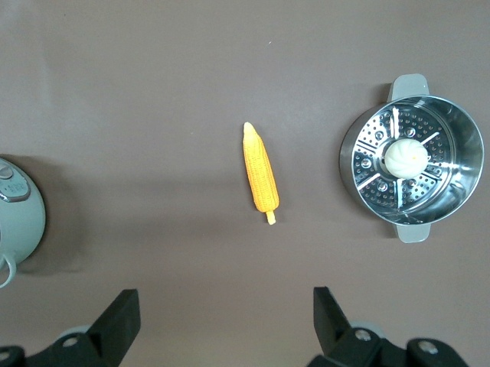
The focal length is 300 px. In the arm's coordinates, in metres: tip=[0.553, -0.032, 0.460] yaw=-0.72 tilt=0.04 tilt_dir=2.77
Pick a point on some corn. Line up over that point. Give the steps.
Corn: pixel (259, 171)
Where the gripper would land: (248, 184)
Offset right in the image ≈ 0.021 m
Offset up in the image ≈ 0.031 m
Image right, in the arm's axes = (cos(yaw), sin(yaw)) = (cos(-0.72), sin(-0.72)) = (0.752, -0.659)
Image up, in the arm's axes = (-sin(yaw), cos(yaw)) = (0.659, 0.752)
Move = offset right * image right + offset up * image up = 0.021 * (0.752, -0.659) + 0.031 * (0.659, 0.752) = (0.036, 0.009) m
New position = tip + move = (0.553, -0.032) + (0.036, 0.009) = (0.589, -0.023) m
Length of the move = sqrt(0.036^2 + 0.009^2) = 0.037 m
Lined up already (within 0.02 m)? 0.037 >= 0.02, so no
